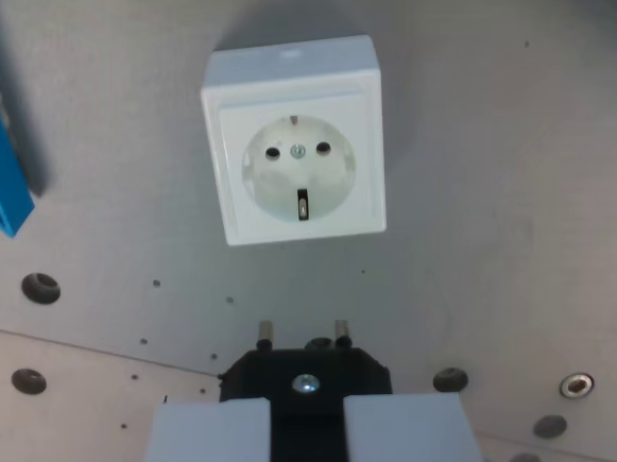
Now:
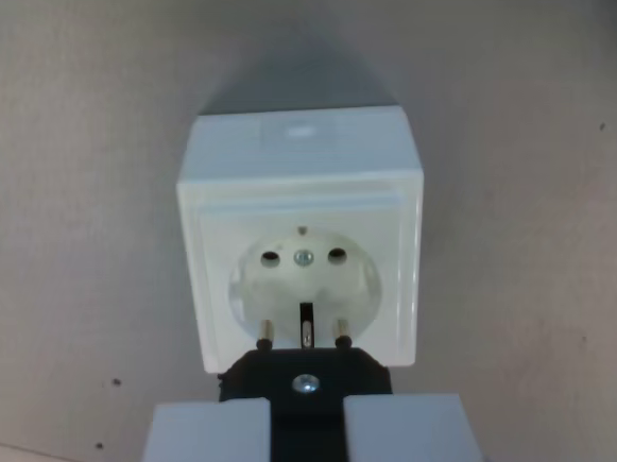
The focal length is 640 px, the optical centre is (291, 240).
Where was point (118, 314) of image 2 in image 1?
[156, 223]
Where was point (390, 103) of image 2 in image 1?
[360, 34]
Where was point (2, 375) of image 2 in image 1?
[64, 280]
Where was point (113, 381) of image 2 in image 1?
[153, 283]
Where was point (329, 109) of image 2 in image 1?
[313, 41]
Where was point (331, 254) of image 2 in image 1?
[319, 148]
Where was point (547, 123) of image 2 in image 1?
[483, 43]
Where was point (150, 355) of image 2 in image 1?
[182, 258]
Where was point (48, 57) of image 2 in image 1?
[97, 11]
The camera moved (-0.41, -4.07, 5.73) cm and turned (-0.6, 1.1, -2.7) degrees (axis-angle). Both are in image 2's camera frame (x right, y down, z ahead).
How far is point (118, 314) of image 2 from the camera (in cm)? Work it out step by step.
Match in image 1: (156, 223)
Lens distortion: small
Corrected for the turn = (156, 223) rotated by (0.6, -1.1, 2.7) degrees = (144, 210)
Disparity in y = 210 − 314 = -104 px
Pixels from centre = 210 − 240 = -30 px
Depth = (focal length × move down − pixels from centre × move ahead) / disparity = (640 × (-4.07) − (-30) × 5.73) / (-104) = (-2604.8 − (-171.9)) / (-104) = -2432.9 / (-104) = 23.4 cm
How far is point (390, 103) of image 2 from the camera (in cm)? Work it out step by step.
Match in image 1: (360, 34)
Lens distortion: small
Corrected for the turn = (360, 34) rotated by (0.6, -1.1, 2.7) degrees = (358, 30)
Disparity in y = 30 − 103 = -73 px
Pixels from centre = 30 − 240 = -210 px
Depth = (focal length × move down − pixels from centre × move ahead) / disparity = (640 × (-4.07) − (-210) × 5.73) / (-73) = (-2604.8 − (-1203.3)) / (-73) = -1401.5 / (-73) = 19.2 cm
